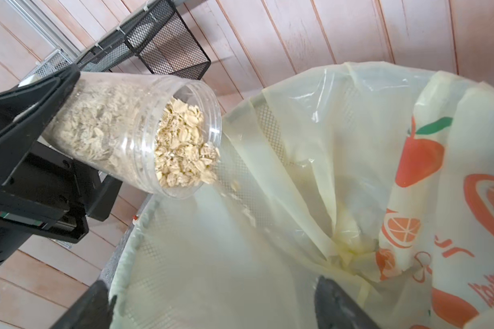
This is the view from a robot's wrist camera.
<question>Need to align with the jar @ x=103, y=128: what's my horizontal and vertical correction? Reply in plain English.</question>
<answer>To line the gripper up with the jar, it should move 6.2 centimetres left and 2.9 centimetres up.</answer>
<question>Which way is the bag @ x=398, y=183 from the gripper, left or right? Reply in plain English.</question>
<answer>From the hand's current position, the bag is to the right.</answer>
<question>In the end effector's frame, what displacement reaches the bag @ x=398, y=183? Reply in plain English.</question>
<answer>In the gripper frame, the offset from the fingertips to the bag @ x=398, y=183 is 13.7 centimetres right, 2.9 centimetres down and 10.9 centimetres forward.</answer>
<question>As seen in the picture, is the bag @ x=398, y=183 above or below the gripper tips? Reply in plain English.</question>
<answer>In the picture, the bag @ x=398, y=183 is above the gripper tips.</answer>
